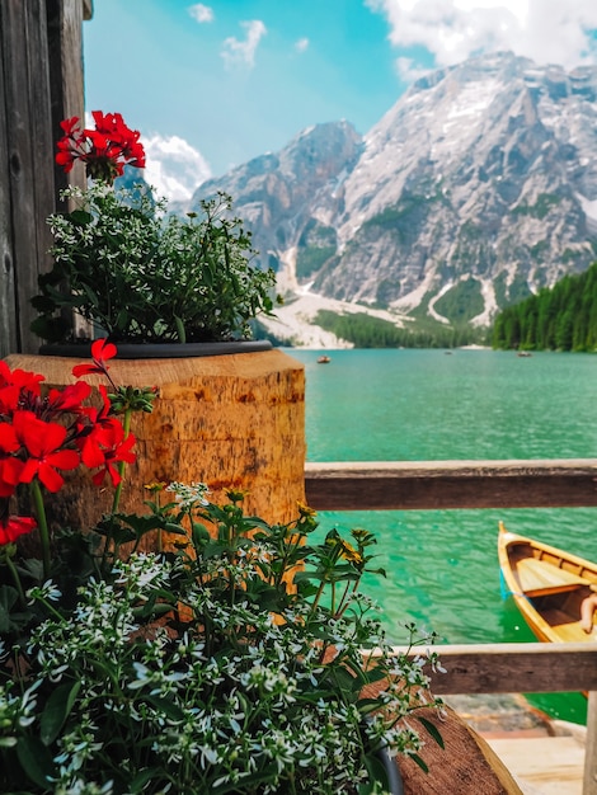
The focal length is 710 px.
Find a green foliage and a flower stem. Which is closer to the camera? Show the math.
Green foliage: at (149, 272), depth ≈ 95.7 cm
Flower stem: at (122, 462), depth ≈ 76.7 cm
Depths: 76.7 < 95.7
Closer to the camera: flower stem
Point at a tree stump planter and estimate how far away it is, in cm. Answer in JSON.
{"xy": [201, 431], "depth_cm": 91.3}
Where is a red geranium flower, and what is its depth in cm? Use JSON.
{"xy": [100, 146], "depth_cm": 102.4}
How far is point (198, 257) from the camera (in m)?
0.963
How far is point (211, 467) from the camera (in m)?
0.923
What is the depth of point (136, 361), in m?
0.929
